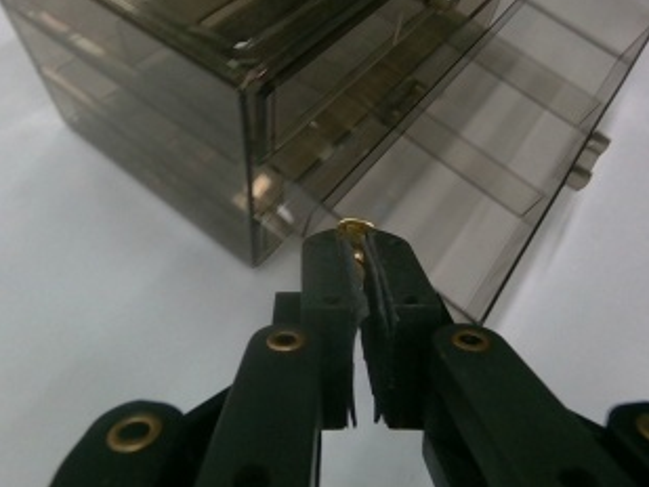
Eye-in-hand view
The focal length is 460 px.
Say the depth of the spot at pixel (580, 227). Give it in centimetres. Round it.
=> 24
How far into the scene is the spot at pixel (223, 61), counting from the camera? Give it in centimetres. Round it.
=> 12
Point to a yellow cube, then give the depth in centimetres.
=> Can't see any yellow cube
